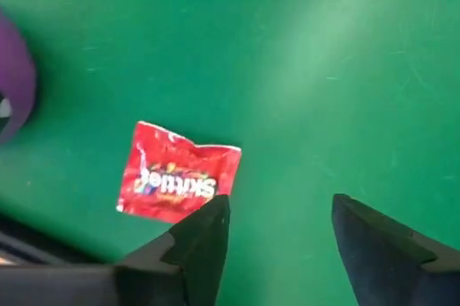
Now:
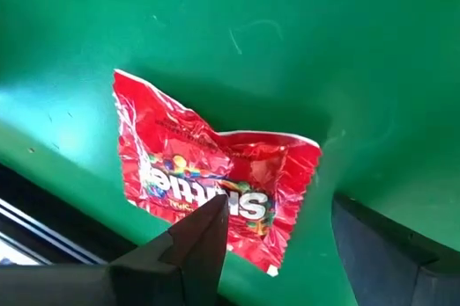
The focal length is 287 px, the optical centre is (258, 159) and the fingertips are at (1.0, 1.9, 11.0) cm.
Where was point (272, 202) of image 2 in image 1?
[217, 184]
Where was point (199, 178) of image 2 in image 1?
[182, 173]
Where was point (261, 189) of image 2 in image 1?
[213, 176]
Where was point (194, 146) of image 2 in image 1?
[181, 155]
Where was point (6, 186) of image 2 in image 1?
out of view
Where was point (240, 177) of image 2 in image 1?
[204, 170]
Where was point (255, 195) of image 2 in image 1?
[210, 181]
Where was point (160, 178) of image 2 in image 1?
[155, 179]
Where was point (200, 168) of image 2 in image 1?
[183, 167]
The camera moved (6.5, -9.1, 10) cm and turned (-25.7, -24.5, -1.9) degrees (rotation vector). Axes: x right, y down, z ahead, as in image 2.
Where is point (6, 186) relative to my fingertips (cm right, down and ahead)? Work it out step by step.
Same point in image 1: out of view, so can't triangulate
Depth ≈ 17.6 cm
Right of the camera ≈ -15.7 cm
Down from the camera ≈ 1.7 cm
Offset = (right, down, depth) - fingertips = (-15.7, 1.7, 17.6) - (1.0, 1.9, 11.0) = (-16.7, -0.2, 6.6) cm
Between the fingers? no
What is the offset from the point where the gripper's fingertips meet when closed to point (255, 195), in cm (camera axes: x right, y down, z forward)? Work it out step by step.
Same point in image 1: (210, 181)
Lens distortion: small
With the camera's turn undone = (210, 181) rotated by (25.7, 24.5, 1.9) degrees = (340, 44)
Disparity in y = 44 - 195 = -151 px
Pixels from centre = 44 - 159 = -115 px
Depth = (focal length × move down - pixels from centre × move ahead) / disparity = (287 × (-9.1) - (-115) × 10) / (-151) = (-2611.7 - (-1150)) / (-151) = -1461.7 / (-151) = 9.7 cm
Right of the camera = (x - centre x) × depth / focal length = (255 - 258) × 9.7 / 287 = -0.1 cm
Down from the camera = (y - centre y) × depth / focal length = (195 - 159) × 9.7 / 287 = 1.2 cm
Offset = (right, down, depth) - fingertips = (-0.1, 1.2, 9.7) - (1.0, 1.9, 11.0) = (-1.1, -0.7, -1.3) cm
Between the fingers? maybe
